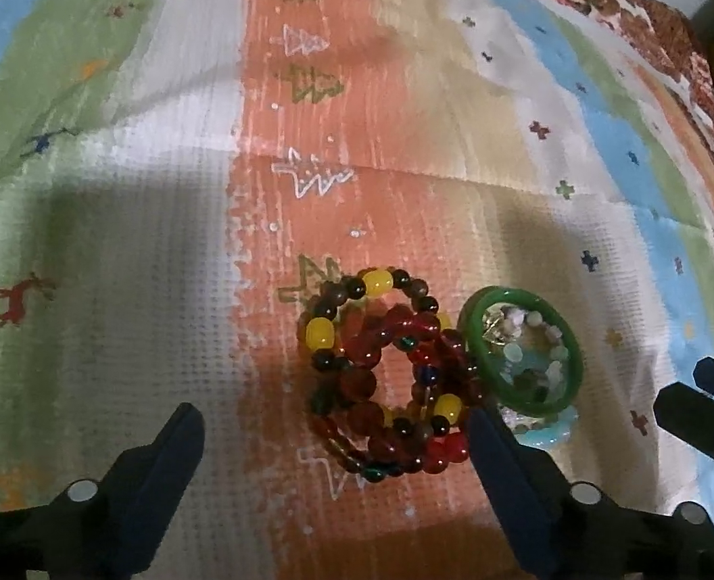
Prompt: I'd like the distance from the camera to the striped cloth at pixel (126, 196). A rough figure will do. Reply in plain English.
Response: The striped cloth at pixel (126, 196) appears at a camera distance of 17 cm.

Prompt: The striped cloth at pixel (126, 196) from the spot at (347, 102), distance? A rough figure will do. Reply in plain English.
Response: Going straight from the striped cloth at pixel (126, 196) to the spot at (347, 102) covers 14 cm.

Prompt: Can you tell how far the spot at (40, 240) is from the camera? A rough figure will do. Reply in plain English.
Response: Measured from the camera, the spot at (40, 240) is 15 cm away.

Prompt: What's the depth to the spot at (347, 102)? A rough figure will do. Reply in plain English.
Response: The spot at (347, 102) has a depth from the camera of 24 cm.

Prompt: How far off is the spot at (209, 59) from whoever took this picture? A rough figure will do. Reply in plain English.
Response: The range from the camera to the spot at (209, 59) is 22 cm.

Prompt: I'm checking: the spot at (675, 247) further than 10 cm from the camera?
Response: yes

